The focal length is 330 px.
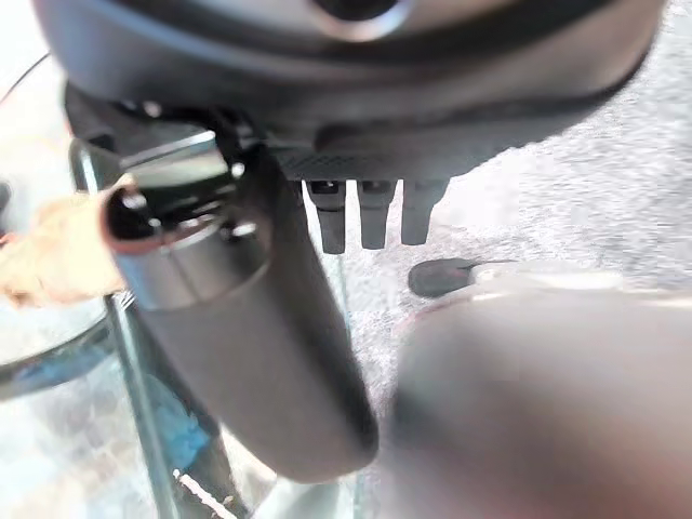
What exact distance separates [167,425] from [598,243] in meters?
0.715

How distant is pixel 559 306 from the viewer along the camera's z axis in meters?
0.164

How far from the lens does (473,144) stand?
62 mm

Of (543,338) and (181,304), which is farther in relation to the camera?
(543,338)

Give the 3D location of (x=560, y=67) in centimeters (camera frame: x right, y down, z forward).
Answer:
(3.2, -3.0, 4.8)

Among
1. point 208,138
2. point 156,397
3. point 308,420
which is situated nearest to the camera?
point 208,138

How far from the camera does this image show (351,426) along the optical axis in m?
0.091

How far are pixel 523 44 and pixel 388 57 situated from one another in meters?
0.018

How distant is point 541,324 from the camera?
155 millimetres

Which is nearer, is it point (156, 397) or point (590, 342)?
point (590, 342)

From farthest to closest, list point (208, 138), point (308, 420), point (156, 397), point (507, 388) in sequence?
point (156, 397) → point (507, 388) → point (308, 420) → point (208, 138)

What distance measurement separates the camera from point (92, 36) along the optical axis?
4.1cm

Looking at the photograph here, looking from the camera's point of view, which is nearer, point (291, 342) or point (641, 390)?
point (291, 342)

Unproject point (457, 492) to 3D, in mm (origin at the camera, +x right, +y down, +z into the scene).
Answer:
(37, 73, 106)

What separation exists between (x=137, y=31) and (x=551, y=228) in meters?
0.672

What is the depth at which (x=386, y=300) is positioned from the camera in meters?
0.666

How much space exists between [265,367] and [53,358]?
648 mm

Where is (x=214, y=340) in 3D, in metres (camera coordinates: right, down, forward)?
(-0.026, 0.014, 0.064)

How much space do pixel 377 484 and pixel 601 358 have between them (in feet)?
0.327

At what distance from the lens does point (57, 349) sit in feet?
1.697

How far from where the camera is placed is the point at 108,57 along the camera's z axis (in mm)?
44

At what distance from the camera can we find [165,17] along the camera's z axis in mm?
40

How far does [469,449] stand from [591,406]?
0.044 m
